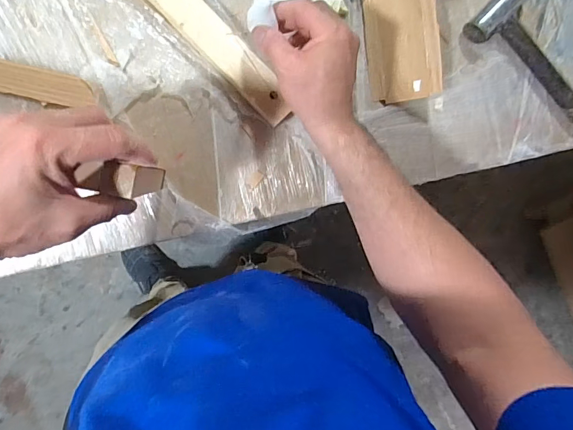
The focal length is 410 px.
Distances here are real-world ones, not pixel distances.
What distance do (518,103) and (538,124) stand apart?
0.04m

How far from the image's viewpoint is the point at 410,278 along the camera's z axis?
1.234 ft

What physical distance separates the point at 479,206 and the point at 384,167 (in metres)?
1.23

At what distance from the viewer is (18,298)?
3.956ft

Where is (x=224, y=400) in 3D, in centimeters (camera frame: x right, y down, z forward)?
(-3.9, 11.1, 25.3)

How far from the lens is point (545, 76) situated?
0.54 metres

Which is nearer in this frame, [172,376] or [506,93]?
[172,376]

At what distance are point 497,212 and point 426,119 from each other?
1.08 metres

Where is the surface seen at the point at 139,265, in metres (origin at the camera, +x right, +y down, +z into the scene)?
(-0.452, 0.152, 1.221)

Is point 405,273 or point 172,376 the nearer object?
point 172,376

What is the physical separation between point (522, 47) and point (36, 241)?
57.8 cm

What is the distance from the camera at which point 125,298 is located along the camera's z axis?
125.1 cm

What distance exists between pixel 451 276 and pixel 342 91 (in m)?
0.18

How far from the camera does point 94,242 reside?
0.46m

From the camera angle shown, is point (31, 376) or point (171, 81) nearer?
point (171, 81)

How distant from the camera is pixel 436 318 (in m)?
0.37

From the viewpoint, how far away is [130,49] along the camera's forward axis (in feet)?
1.45

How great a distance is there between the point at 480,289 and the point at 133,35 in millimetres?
436

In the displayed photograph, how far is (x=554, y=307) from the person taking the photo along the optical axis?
147.4 centimetres

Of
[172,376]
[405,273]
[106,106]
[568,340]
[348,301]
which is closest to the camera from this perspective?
[172,376]

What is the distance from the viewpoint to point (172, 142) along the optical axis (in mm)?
467

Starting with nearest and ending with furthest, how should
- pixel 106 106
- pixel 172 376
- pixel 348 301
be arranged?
pixel 172 376 → pixel 106 106 → pixel 348 301

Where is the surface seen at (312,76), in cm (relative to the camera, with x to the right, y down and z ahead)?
(2.3, -12.8, 36.9)
